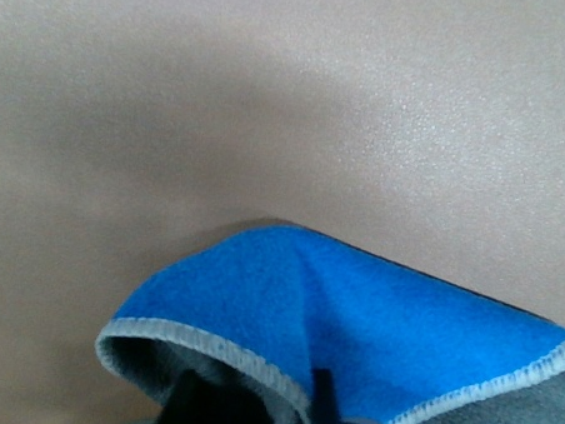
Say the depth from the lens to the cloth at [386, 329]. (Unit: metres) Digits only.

0.144

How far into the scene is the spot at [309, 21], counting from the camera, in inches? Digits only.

5.8

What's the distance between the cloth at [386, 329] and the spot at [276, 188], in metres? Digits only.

0.056

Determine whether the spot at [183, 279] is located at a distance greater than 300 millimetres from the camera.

No.

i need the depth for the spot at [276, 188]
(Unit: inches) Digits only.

6.2

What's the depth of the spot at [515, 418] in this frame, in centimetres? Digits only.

15.7

